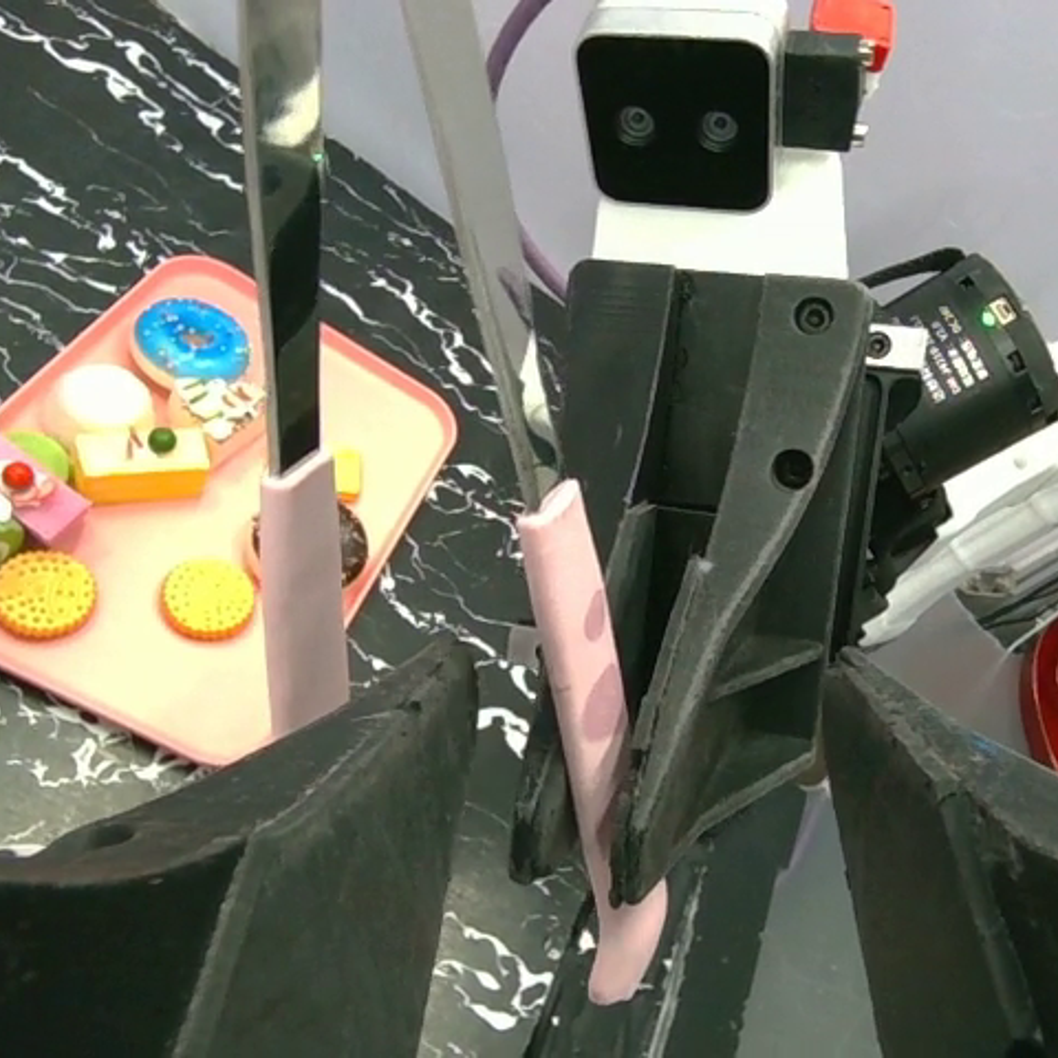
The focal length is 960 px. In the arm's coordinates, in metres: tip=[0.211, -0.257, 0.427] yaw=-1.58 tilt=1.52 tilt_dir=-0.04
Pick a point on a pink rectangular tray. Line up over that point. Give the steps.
Pink rectangular tray: pixel (173, 688)
Spot straight below the gripper: (642, 653)
Error right in the picture ≈ -0.046 m
Error up in the picture ≈ 0.159 m, after correcting for the viewing angle (in raw pixels, the point is below the landing spot)
Picture right, in the arm's axes = (cos(yaw), sin(yaw)) = (cos(-1.58), sin(-1.58)) = (-0.009, -1.000)
Picture up, in the arm's axes = (-sin(yaw), cos(yaw)) = (1.000, -0.009)
Move = error right × picture right + error up × picture up = -0.046 × (-0.009, -1.000) + 0.159 × (1.000, -0.009) = (0.159, 0.045) m
Target = tip + move = (0.211, -0.257) + (0.159, 0.045) = (0.370, -0.212) m
Distance to move = √(0.159² + 0.045²) = 0.165 m
Already lined up (within 0.02 m)? 0.165 ≥ 0.02, so no
